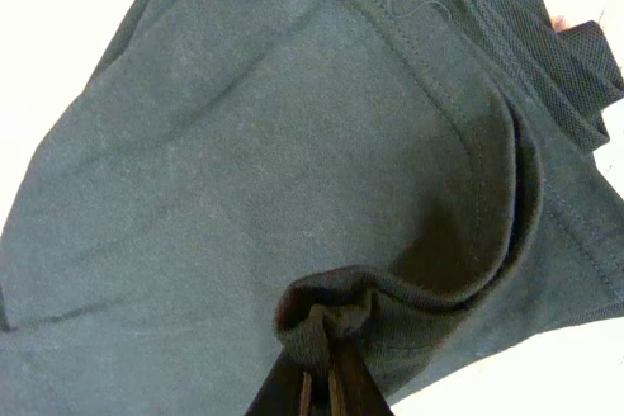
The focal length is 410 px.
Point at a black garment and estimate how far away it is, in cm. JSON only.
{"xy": [335, 126], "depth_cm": 15.8}
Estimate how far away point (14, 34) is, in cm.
20.2
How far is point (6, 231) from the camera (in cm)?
22.1
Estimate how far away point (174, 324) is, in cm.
21.4
